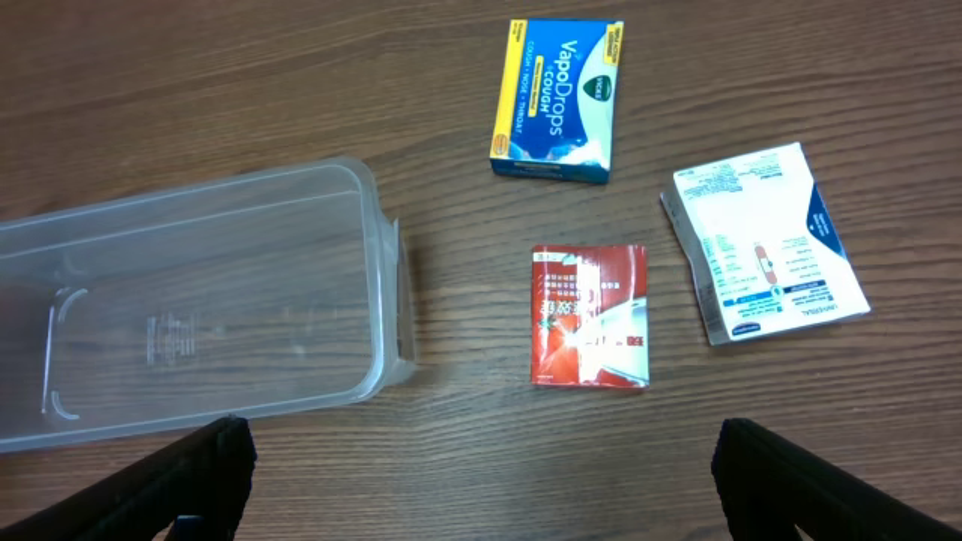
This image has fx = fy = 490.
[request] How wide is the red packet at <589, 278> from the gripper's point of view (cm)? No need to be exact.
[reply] 7 cm
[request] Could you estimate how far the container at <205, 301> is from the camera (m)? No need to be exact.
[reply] 0.37 m
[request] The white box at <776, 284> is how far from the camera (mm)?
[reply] 277 mm
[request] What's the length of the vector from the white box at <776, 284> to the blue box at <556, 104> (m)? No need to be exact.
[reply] 0.18 m
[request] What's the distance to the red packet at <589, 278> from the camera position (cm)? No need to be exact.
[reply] 30 cm
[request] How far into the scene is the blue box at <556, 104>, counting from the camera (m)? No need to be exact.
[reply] 0.33 m
